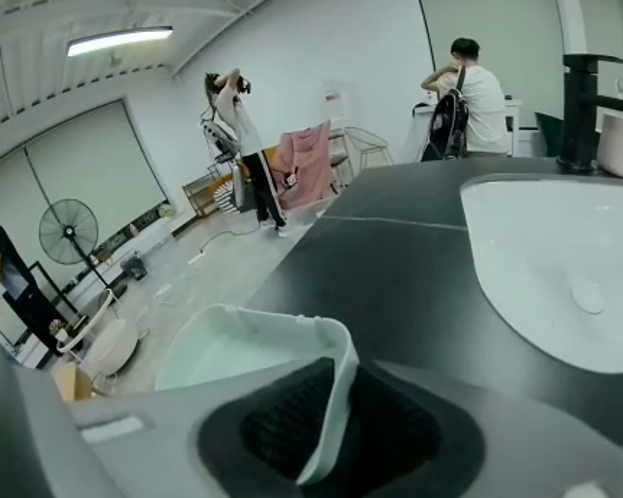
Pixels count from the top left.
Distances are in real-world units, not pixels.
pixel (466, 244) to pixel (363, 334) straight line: 121 mm
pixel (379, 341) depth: 122 mm
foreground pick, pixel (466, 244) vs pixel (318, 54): Pixel (466, 244)
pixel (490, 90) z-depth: 905 mm
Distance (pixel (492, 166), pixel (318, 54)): 2945 mm
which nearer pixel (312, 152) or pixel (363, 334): Pixel (363, 334)
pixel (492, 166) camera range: 275 mm
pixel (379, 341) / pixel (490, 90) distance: 1693 mm
